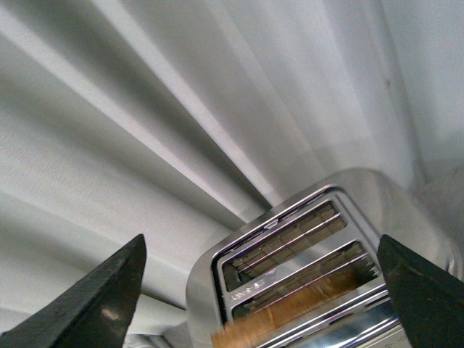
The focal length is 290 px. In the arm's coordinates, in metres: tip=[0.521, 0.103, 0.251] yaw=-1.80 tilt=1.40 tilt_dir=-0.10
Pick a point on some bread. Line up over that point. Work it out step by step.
Bread: pixel (305, 304)
Going straight down, the gripper lands: below the image
Offset right in the image ≈ -0.049 m
Offset up in the image ≈ 0.048 m
Image right, in the arm's axes = (cos(yaw), sin(yaw)) = (cos(-1.80), sin(-1.80)) = (-0.227, -0.974)
Image up, in the arm's axes = (-sin(yaw), cos(yaw)) = (0.974, -0.227)
Move = offset right × image right + offset up × image up = -0.049 × (-0.227, -0.974) + 0.048 × (0.974, -0.227) = (0.058, 0.037) m
Target = tip + move = (0.521, 0.103) + (0.058, 0.037) = (0.579, 0.140) m
Distance to move = √(0.058² + 0.037²) = 0.069 m
Lined up to begin with (within 0.02 m)? 0.069 ≥ 0.02, so no
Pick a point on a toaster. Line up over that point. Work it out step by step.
Toaster: pixel (217, 290)
Going straight down, the gripper lands: below the image
Offset right in the image ≈ -0.140 m
Offset up in the image ≈ 0.084 m
Image right, in the arm's axes = (cos(yaw), sin(yaw)) = (cos(-1.80), sin(-1.80)) = (-0.227, -0.974)
Image up, in the arm's axes = (-sin(yaw), cos(yaw)) = (0.974, -0.227)
Move = offset right × image right + offset up × image up = -0.140 × (-0.227, -0.974) + 0.084 × (0.974, -0.227) = (0.114, 0.117) m
Target = tip + move = (0.521, 0.103) + (0.114, 0.117) = (0.635, 0.220) m
Distance to move = √(0.114² + 0.117²) = 0.163 m
Lined up to begin with (within 0.02 m)? 0.163 ≥ 0.02, so no
